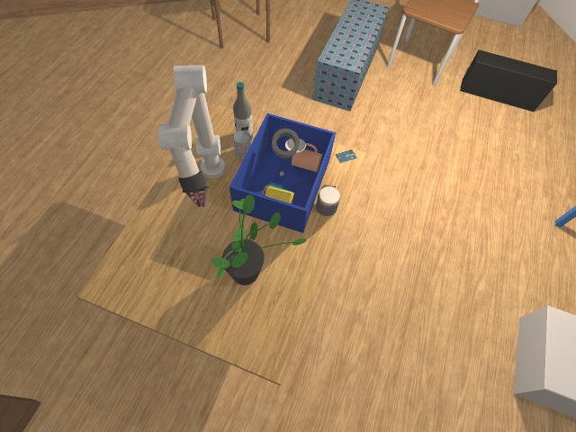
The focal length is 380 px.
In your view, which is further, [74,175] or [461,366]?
[74,175]

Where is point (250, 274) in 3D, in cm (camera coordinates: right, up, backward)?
(-12.5, -19.5, -126.5)

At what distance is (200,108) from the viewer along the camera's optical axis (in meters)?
1.241

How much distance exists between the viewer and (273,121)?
5.229 ft

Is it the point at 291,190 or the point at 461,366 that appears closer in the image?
the point at 291,190

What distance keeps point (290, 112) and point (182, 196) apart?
1.384 metres

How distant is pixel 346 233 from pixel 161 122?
147.5 cm

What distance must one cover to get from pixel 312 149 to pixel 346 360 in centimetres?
104.5

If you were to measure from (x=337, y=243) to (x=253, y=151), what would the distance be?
901mm

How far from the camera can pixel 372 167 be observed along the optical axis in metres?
2.475

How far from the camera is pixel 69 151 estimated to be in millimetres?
2440

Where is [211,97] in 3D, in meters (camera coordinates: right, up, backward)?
(-0.552, 0.859, -2.735)

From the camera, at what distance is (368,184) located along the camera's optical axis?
7.903 feet

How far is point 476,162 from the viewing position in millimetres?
2534

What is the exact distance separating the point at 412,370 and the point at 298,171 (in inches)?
44.59

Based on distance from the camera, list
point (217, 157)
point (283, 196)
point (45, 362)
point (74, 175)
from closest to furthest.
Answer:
point (283, 196), point (217, 157), point (45, 362), point (74, 175)

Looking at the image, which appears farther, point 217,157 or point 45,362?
point 45,362

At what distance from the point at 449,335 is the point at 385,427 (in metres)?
0.571

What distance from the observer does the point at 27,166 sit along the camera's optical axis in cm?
237.1

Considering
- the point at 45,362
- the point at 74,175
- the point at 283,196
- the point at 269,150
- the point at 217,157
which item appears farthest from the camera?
the point at 74,175

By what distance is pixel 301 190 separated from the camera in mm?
1595

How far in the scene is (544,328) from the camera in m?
1.762

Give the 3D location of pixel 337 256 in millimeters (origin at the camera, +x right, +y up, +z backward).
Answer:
(279, -233, -2146)
